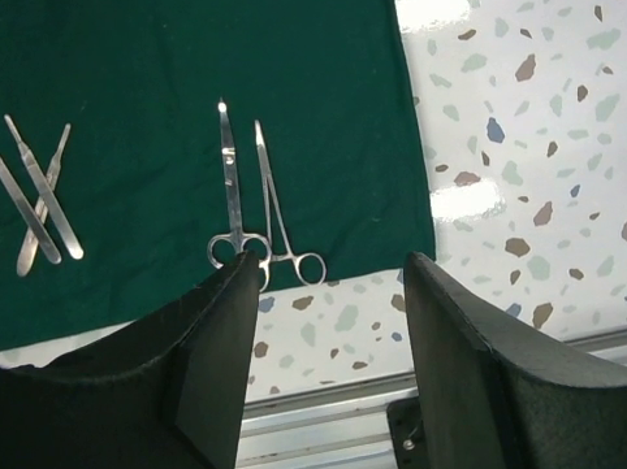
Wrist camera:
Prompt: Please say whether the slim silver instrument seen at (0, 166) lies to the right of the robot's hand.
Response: nope

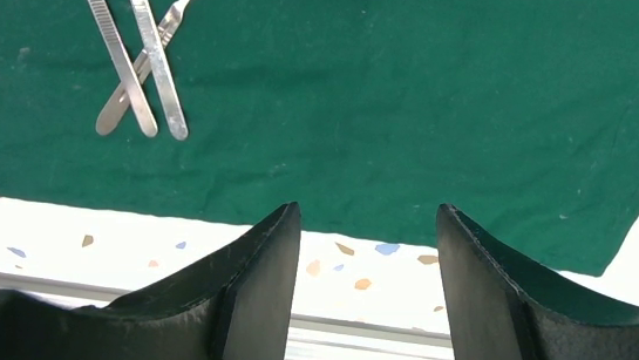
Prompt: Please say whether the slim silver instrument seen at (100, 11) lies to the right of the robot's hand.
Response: nope

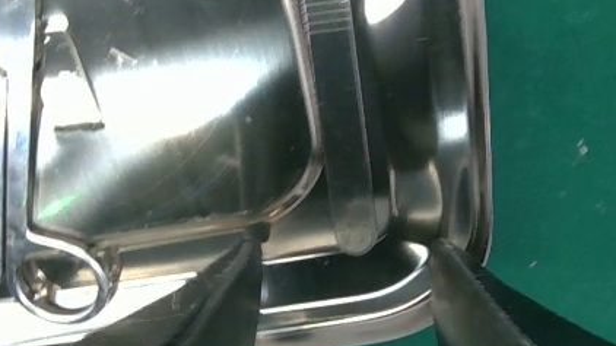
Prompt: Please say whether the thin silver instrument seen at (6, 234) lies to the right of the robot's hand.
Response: nope

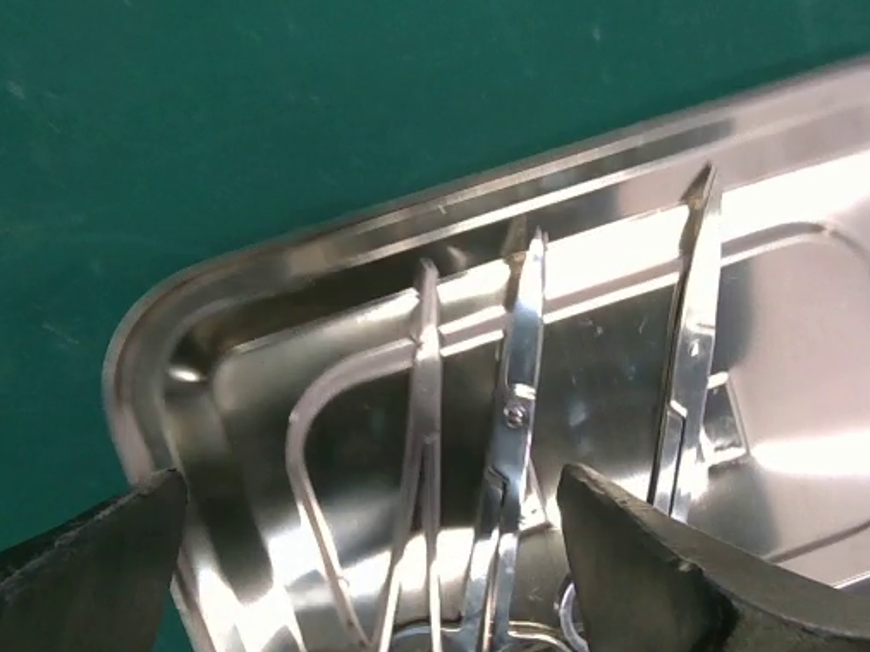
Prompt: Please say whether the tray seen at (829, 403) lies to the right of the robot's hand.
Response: yep

